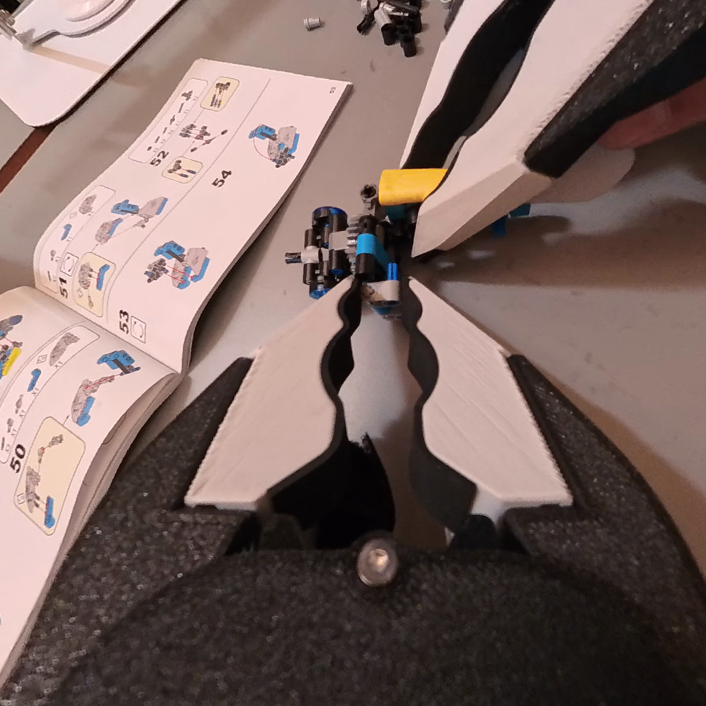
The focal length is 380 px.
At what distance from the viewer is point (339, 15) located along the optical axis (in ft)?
0.731

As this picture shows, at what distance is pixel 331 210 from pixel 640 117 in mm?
109

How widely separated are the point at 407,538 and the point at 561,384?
8.1cm

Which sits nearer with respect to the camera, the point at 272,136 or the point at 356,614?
the point at 356,614

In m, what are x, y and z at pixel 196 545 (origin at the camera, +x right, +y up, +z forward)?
(-0.023, -0.028, 0.062)

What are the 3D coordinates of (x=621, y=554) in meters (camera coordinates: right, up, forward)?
(0.040, -0.030, 0.056)

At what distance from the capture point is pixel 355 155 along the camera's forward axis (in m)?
0.193

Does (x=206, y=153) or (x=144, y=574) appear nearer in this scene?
(x=144, y=574)

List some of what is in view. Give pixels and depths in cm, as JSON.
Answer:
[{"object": "small brick model", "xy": [347, 244], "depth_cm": 14.6}, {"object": "desk", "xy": [616, 354], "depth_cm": 13.4}]

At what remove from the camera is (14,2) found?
1.272m

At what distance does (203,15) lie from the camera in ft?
0.870

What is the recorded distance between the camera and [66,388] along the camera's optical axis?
0.613ft

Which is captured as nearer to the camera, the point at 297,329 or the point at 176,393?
the point at 297,329

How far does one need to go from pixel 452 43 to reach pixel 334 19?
0.530 ft

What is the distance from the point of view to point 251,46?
0.240 metres

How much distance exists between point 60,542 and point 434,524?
0.513 ft

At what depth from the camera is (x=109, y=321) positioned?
21.0 centimetres

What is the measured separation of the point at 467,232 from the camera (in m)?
0.125
